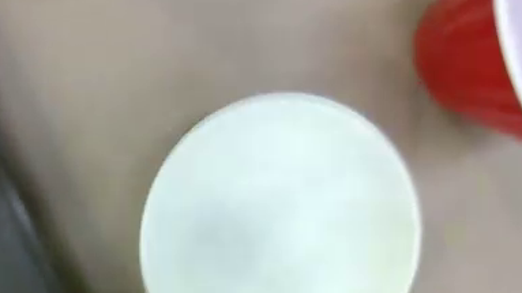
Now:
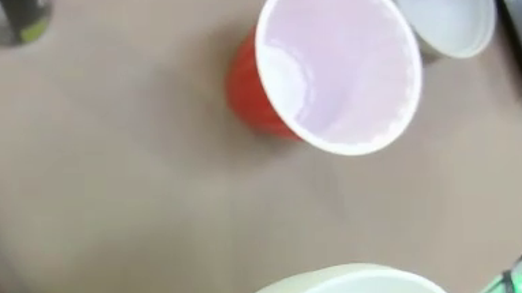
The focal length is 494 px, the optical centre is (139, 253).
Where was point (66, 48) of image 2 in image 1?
out of view
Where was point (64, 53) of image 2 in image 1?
out of view
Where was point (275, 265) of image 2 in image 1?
[450, 289]
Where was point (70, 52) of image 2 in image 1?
out of view
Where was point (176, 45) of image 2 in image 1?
out of view
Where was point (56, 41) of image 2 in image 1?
out of view
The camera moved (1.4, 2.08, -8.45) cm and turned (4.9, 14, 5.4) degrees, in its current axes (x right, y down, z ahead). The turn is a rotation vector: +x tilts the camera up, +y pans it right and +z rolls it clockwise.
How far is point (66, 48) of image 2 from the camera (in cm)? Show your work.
Match in image 1: out of view, so can't triangulate
Depth: about 30.1 cm
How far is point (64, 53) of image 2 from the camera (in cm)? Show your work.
Match in image 1: out of view, so can't triangulate
Depth: about 30.2 cm
